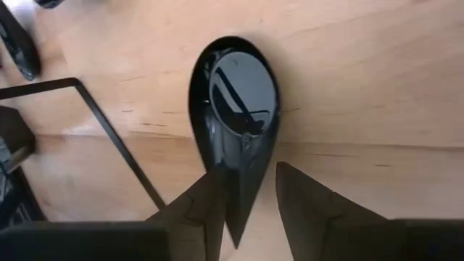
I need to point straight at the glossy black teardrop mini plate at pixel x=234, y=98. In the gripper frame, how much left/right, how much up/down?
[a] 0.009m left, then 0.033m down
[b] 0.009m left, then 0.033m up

[b] 0.009m left, then 0.033m up

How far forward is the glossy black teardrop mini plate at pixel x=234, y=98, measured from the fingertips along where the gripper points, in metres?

0.006m

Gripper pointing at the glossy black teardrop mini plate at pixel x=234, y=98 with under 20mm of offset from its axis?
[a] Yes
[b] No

[b] No

